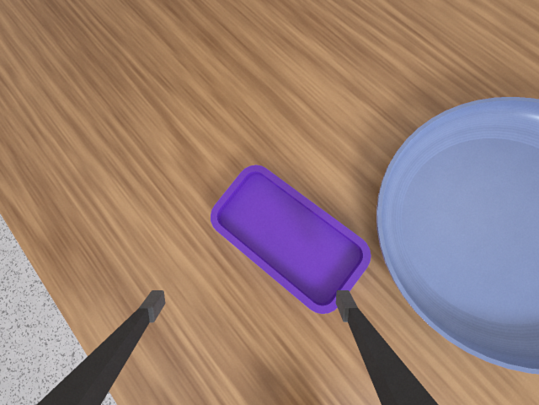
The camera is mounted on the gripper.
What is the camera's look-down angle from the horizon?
78°

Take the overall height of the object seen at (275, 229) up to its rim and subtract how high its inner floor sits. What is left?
0.9 cm

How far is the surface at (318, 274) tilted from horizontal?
0°

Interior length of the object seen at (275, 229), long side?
9.6 cm

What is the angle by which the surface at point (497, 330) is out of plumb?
68°

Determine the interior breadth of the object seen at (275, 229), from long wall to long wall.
4.7 cm

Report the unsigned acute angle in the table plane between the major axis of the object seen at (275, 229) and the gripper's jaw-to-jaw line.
38°

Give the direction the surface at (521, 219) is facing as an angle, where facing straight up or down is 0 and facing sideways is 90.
0°

